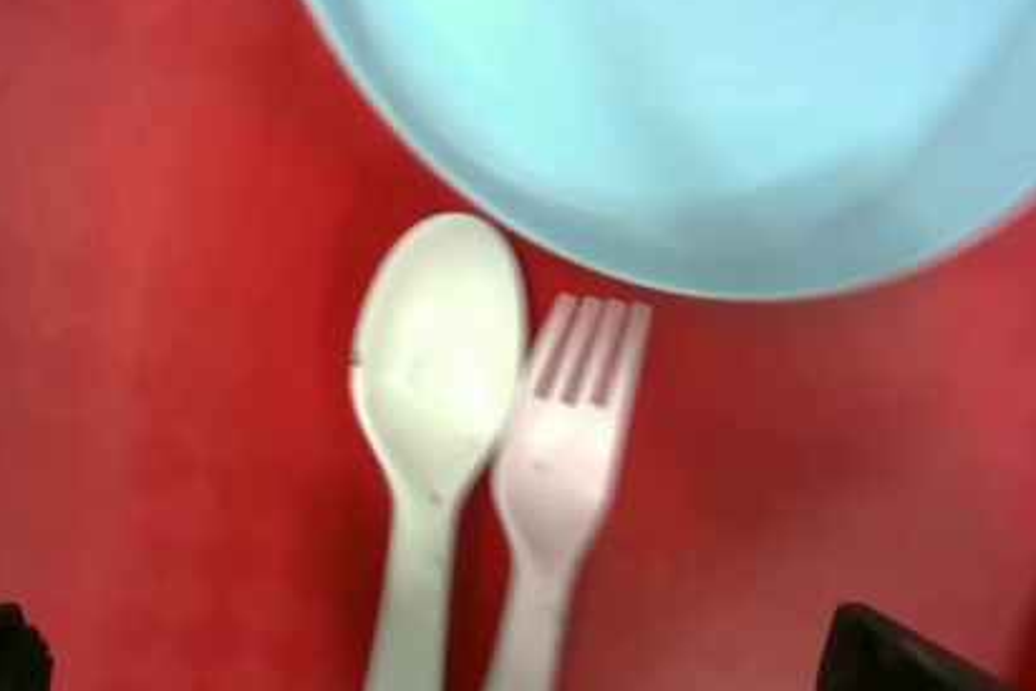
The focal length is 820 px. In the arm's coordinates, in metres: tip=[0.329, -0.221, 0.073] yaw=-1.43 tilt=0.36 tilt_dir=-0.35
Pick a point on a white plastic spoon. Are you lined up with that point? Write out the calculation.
White plastic spoon: pixel (434, 371)
Going straight down, the gripper lands at: (367, 472)
Gap right in the image ≈ 0.012 m
Gap up in the image ≈ 0.022 m
Image right, in the arm's axes = (cos(yaw), sin(yaw)) = (cos(-1.43), sin(-1.43)) = (0.140, -0.990)
Image up, in the arm's axes = (-sin(yaw), cos(yaw)) = (0.990, 0.140)
Move = gap right × image right + gap up × image up = 0.012 × (0.140, -0.990) + 0.022 × (0.990, 0.140) = (0.023, -0.009) m
Goal = tip + move = (0.329, -0.221) + (0.023, -0.009) = (0.352, -0.230) m
Distance to move = √(0.023² + (-0.009)²) = 0.025 m
Lined up (within 0.02 m)? 0.025 ≥ 0.02, so no
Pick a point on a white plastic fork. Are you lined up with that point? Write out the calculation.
White plastic fork: pixel (573, 409)
Going straight down, the gripper lands at: (367, 472)
Gap right in the image ≈ 0.041 m
Gap up in the image ≈ 0.013 m
Image right, in the arm's axes = (cos(yaw), sin(yaw)) = (cos(-1.43), sin(-1.43)) = (0.140, -0.990)
Image up, in the arm's axes = (-sin(yaw), cos(yaw)) = (0.990, 0.140)
Move = gap right × image right + gap up × image up = 0.041 × (0.140, -0.990) + 0.013 × (0.990, 0.140) = (0.019, -0.039) m
Goal = tip + move = (0.329, -0.221) + (0.019, -0.039) = (0.348, -0.260) m
Distance to move = √(0.019² + (-0.039)²) = 0.043 m
Lined up (within 0.02 m)? 0.043 ≥ 0.02, so no
